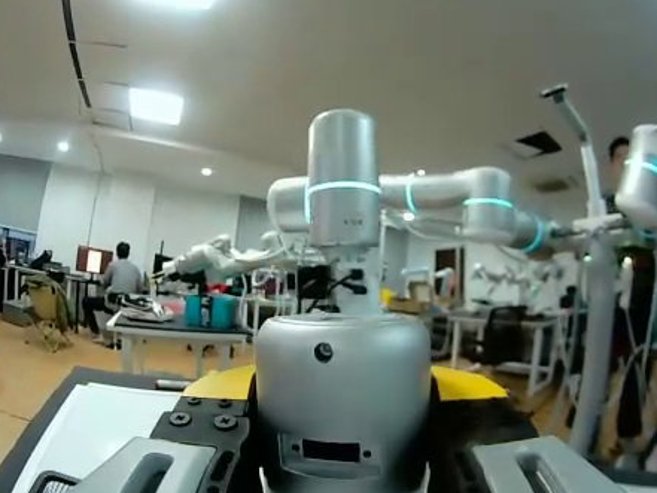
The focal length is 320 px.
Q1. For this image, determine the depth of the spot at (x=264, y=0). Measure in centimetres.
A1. 149.2 cm

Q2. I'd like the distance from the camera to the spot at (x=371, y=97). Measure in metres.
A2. 2.528 m

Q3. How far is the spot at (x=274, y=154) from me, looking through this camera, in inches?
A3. 152.2 in

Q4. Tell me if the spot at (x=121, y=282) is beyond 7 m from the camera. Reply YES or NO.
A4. NO

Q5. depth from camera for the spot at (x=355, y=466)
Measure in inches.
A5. 2.6 in

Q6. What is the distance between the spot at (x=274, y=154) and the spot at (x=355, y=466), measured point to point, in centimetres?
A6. 405.4 cm

